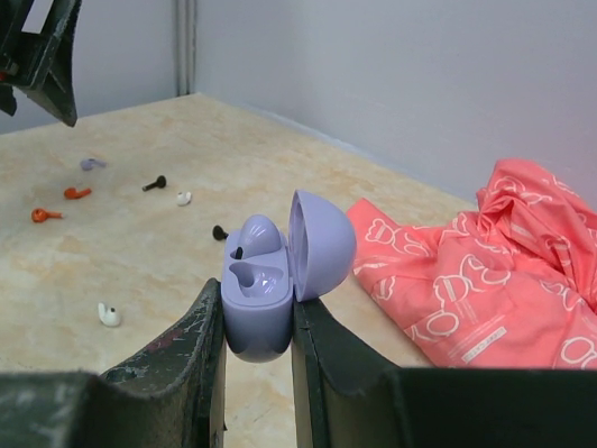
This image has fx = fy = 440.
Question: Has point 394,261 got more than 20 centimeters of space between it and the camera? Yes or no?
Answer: yes

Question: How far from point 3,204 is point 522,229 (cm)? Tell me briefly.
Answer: I get 55.8 centimeters.

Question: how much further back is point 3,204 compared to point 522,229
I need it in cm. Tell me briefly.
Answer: My estimate is 6.9 centimeters.

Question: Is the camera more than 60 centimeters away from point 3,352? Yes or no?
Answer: no

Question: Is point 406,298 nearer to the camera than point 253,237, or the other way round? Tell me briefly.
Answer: Point 253,237, by the look of it.

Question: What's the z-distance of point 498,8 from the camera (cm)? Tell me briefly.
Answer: It's 54.5 centimeters away.

